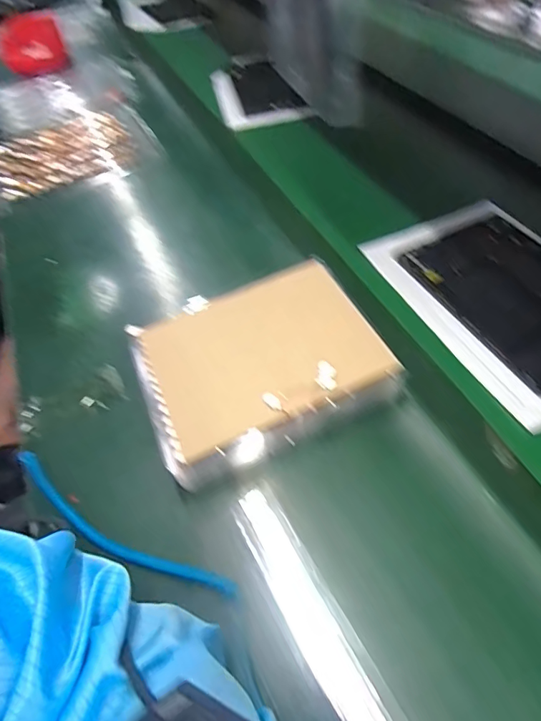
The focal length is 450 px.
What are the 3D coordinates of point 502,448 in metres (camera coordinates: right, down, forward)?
(0.199, 0.075, 0.383)

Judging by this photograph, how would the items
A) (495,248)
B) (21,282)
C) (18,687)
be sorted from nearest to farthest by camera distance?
(18,687) < (495,248) < (21,282)

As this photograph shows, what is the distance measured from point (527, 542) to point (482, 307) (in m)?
0.245

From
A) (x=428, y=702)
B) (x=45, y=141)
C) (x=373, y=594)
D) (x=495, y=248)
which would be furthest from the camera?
(x=45, y=141)

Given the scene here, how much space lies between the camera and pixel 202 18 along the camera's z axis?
1.239 meters

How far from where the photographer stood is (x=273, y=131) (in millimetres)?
727

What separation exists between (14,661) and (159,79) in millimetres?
1049

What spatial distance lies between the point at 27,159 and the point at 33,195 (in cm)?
11.5

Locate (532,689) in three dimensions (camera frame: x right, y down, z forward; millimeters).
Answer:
(170, 214, 290)

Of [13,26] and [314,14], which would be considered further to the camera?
[13,26]

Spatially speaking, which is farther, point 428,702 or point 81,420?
point 81,420

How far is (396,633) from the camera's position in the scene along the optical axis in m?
0.329

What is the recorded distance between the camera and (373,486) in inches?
14.93

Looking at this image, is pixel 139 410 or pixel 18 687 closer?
pixel 18 687

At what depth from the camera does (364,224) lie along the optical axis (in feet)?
2.267

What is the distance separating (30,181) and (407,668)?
80.2cm

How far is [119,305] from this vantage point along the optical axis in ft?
1.755

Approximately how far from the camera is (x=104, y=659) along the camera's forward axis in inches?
8.00

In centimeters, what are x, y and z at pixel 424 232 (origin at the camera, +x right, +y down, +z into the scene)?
(19.0, -15.8, 54.8)

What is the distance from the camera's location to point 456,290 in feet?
1.661

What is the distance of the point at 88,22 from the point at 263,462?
148.2cm

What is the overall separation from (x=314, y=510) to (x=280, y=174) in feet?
1.548

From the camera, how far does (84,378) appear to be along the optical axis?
474mm
